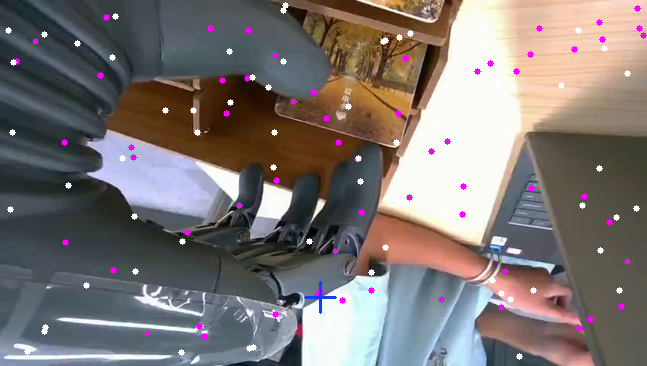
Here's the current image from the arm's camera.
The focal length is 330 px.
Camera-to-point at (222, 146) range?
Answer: ~0.194 m
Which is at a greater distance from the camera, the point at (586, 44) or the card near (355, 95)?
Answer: the point at (586, 44)
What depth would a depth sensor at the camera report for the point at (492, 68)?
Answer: ~0.239 m
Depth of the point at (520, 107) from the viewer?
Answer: ~0.262 m
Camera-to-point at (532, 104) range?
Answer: ~0.256 m
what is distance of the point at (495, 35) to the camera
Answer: ~0.218 m
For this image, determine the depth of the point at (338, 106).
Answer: ~0.141 m
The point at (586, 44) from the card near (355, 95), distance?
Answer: ~0.175 m
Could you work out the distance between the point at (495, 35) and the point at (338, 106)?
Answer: ~0.149 m
